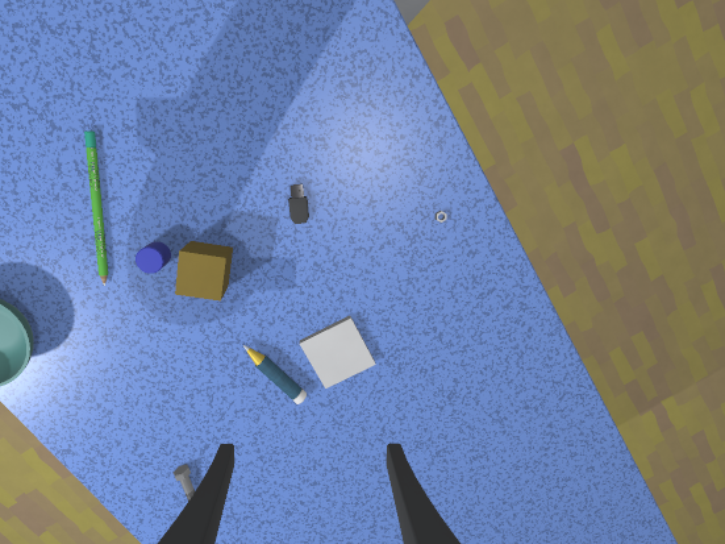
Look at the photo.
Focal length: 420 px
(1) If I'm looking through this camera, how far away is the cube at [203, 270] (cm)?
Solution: 36.2cm
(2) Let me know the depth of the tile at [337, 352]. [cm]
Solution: 43.8cm
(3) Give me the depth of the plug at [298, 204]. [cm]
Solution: 38.9cm
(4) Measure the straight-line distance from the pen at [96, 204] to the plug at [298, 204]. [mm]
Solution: 182mm
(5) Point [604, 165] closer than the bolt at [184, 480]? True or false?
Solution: False
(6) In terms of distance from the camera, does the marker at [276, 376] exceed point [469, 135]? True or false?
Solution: False
